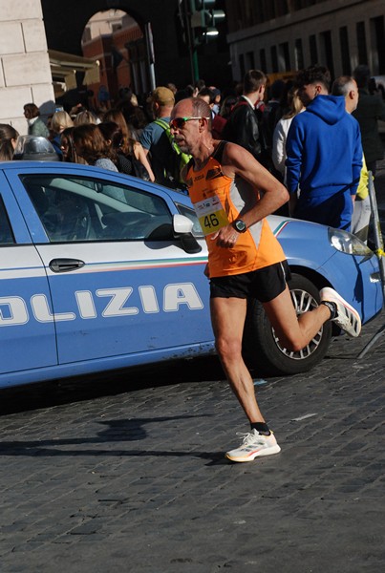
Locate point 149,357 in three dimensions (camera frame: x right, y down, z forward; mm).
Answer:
(-257, 426, 7949)

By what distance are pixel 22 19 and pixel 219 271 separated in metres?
15.7

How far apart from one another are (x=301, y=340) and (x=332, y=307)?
0.66 metres

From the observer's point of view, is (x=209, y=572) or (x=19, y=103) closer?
(x=209, y=572)

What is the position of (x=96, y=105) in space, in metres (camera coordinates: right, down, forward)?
(-4.53, -8.50, 62.41)

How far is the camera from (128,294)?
306 inches

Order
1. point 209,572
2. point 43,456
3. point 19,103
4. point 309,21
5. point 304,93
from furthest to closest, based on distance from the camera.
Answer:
point 309,21
point 19,103
point 304,93
point 43,456
point 209,572

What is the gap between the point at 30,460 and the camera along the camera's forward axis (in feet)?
22.3

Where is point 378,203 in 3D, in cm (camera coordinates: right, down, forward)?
(263, -117, 1878)

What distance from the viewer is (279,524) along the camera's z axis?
17.1ft

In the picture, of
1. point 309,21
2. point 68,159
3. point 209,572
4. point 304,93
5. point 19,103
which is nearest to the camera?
point 209,572

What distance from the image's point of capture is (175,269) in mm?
7969

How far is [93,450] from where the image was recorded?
688cm

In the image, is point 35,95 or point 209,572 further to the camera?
point 35,95

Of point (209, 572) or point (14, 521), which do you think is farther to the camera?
point (14, 521)

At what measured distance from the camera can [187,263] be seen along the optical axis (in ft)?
26.3

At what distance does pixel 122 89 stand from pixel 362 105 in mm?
11327

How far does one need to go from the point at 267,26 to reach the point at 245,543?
225 feet

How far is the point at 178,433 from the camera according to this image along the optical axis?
7.07m

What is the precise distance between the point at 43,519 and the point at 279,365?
2.91 meters

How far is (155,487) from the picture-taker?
19.7 ft

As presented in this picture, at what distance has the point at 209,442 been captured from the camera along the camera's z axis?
266 inches

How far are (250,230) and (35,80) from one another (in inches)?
625
